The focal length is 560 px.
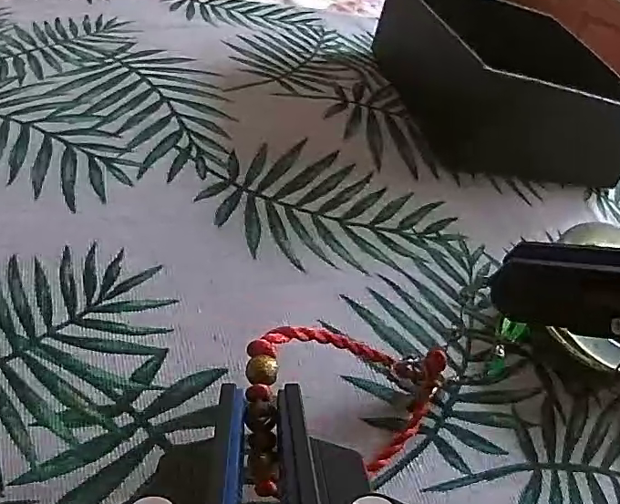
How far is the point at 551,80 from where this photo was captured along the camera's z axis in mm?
346

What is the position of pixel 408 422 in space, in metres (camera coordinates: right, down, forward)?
(0.030, 0.051, 0.162)

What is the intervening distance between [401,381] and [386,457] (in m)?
0.03

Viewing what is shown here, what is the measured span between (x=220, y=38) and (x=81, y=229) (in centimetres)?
17.8

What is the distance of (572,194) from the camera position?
0.933 ft

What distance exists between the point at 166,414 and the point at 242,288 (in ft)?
0.17

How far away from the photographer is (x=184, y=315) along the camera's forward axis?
0.17 meters

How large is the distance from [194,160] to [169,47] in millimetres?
108

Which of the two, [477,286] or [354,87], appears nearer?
[477,286]

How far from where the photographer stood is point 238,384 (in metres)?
0.16

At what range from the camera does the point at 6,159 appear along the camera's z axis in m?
0.20

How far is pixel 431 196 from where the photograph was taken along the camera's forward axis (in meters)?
0.25

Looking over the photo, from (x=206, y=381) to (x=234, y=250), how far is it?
0.177ft

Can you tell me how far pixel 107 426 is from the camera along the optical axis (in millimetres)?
137

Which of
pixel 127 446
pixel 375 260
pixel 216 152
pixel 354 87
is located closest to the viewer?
pixel 127 446

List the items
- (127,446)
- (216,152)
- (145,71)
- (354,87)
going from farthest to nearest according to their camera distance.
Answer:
(354,87), (145,71), (216,152), (127,446)

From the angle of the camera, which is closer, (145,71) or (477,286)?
(477,286)

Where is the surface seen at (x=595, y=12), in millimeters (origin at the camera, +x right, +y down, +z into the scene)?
(908, -745, 1480)

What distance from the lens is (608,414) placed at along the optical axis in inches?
7.18

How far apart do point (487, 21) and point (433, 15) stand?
95 mm

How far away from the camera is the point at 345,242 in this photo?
0.21 m

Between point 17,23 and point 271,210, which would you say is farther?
point 17,23

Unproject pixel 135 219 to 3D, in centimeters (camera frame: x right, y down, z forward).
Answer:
(-6.2, -1.2, 19.4)
